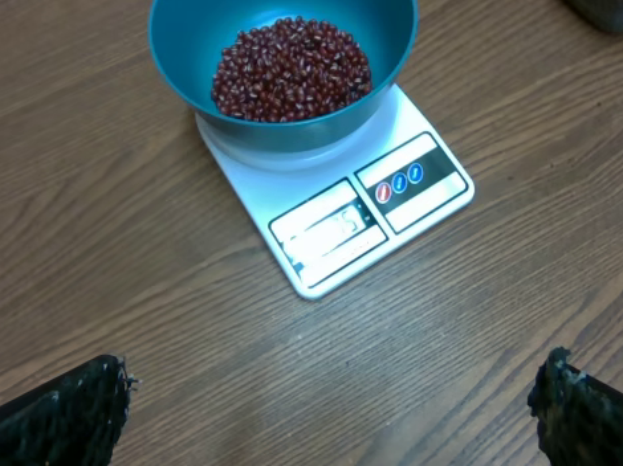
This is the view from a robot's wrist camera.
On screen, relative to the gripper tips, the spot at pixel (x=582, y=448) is lower.
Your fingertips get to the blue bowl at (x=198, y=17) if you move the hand 9.8 centimetres left, 7.3 centimetres up and 26.4 centimetres forward.
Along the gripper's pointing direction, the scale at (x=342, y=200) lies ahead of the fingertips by 21.7 centimetres.
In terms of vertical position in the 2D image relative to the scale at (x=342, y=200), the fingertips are further down.
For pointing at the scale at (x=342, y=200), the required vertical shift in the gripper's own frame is down.
